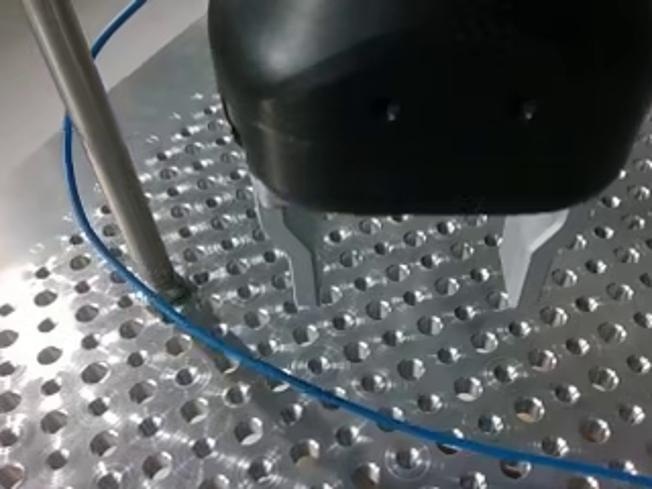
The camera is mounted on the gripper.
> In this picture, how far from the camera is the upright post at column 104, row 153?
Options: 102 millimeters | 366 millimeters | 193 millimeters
193 millimeters
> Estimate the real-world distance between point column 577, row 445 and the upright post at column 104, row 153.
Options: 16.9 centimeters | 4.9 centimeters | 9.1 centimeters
16.9 centimeters
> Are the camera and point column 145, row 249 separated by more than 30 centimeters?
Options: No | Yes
No
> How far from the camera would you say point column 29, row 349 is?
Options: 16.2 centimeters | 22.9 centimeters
22.9 centimeters
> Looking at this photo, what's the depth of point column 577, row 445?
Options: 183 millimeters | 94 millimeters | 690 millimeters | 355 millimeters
183 millimeters
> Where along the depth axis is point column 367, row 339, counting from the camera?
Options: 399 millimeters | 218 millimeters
218 millimeters
